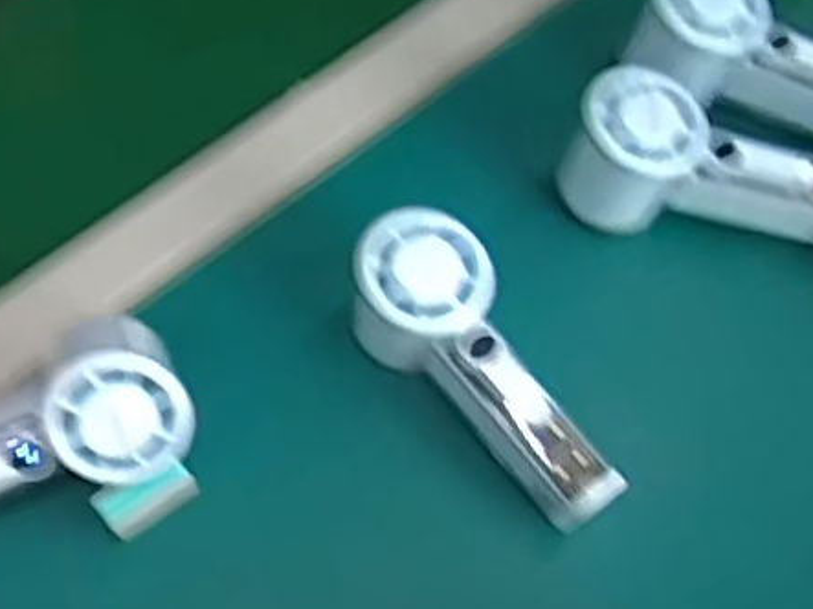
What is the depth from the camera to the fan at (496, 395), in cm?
47.4
